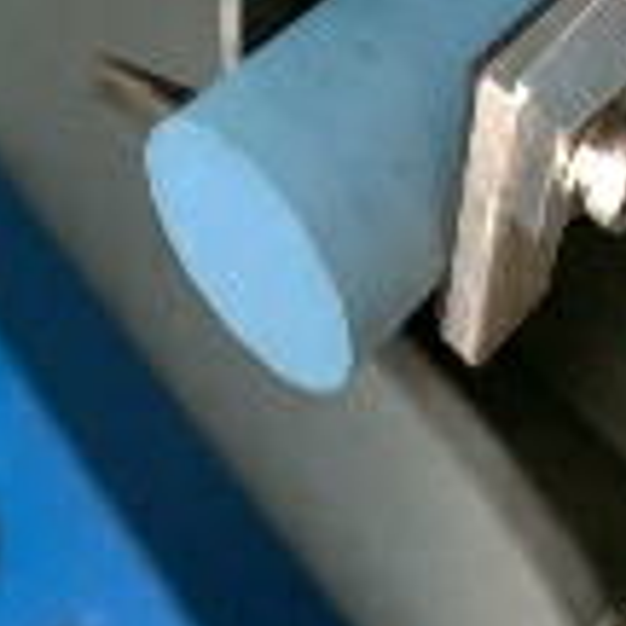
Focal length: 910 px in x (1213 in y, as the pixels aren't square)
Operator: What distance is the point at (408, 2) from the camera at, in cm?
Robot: 14.5 cm
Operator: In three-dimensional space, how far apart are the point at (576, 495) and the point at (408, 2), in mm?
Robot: 65 mm
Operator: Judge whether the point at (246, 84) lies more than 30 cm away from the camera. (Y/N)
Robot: N
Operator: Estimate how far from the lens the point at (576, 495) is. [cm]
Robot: 14.6 cm
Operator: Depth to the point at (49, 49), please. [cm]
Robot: 29.8 cm
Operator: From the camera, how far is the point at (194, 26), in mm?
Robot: 263 mm
